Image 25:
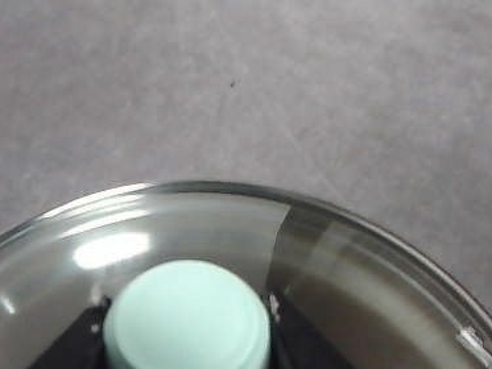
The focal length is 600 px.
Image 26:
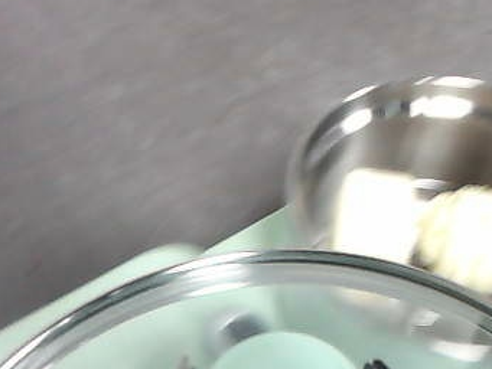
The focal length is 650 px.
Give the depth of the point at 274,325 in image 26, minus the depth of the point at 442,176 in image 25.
-22.5 cm
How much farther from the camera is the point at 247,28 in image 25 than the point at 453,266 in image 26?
22.8 cm
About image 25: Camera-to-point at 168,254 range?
17.0 cm
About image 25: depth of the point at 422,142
43.3 cm
